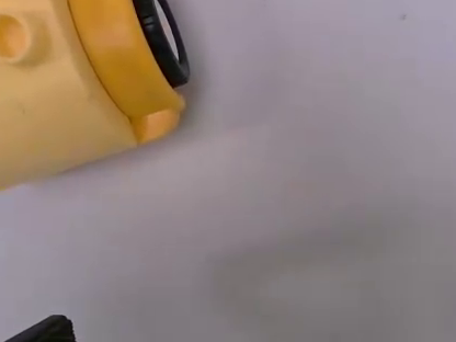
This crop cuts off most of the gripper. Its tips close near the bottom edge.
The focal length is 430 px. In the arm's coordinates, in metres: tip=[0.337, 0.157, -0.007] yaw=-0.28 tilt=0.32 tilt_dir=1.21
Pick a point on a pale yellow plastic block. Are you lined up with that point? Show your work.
Pale yellow plastic block: pixel (15, 90)
Going straight down, the gripper lands at: (279, 286)
Gap right in the image: about -0.048 m
Gap up in the image: about 0.054 m
Image right, in the arm's axes = (cos(yaw), sin(yaw)) = (cos(-0.28), sin(-0.28)) = (0.961, -0.276)
Image up, in the arm's axes = (-sin(yaw), cos(yaw)) = (0.276, 0.961)
Move = gap right * image right + gap up * image up = -0.048 * (0.961, -0.276) + 0.054 * (0.276, 0.961) = (-0.031, 0.065) m
Goal = tip + move = (0.337, 0.157) + (-0.031, 0.065) = (0.306, 0.222) m
Distance to move = sqrt((-0.031)^2 + 0.065^2) = 0.072 m
Lined up (within 0.02 m)? 0.072 >= 0.02, so no
